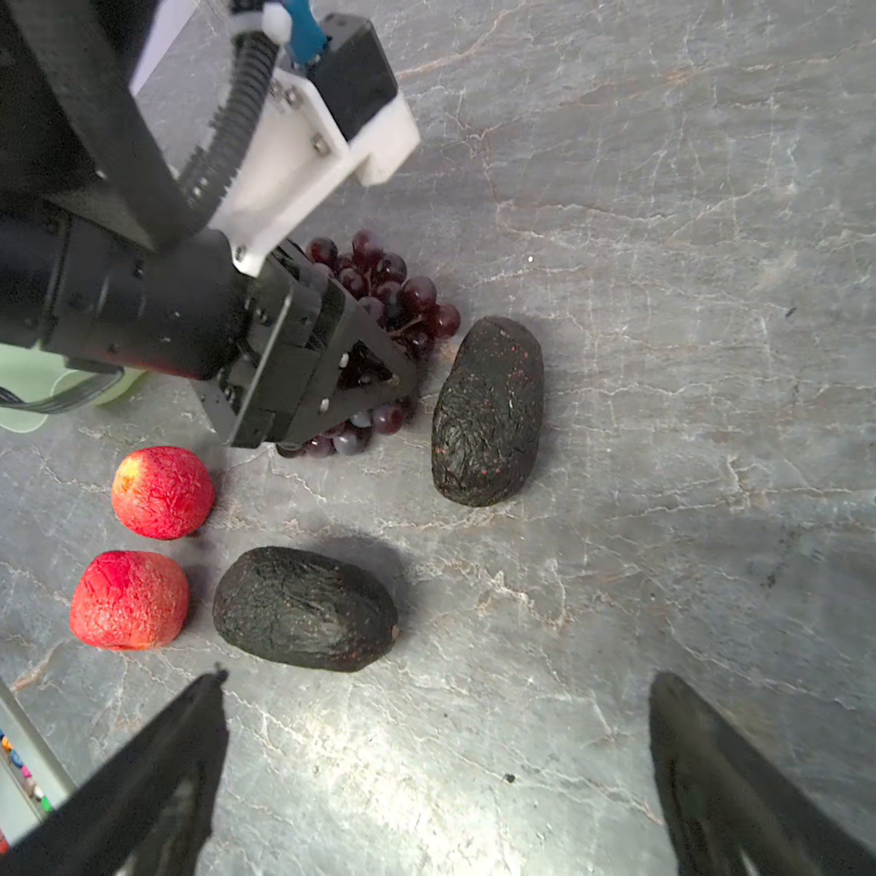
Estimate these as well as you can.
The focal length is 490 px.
In the image, the sideways direction away from the red apple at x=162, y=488 for the gripper is right.
To place the red apple at the avocado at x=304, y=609, the robot would have to move it horizontally to the right in the image.
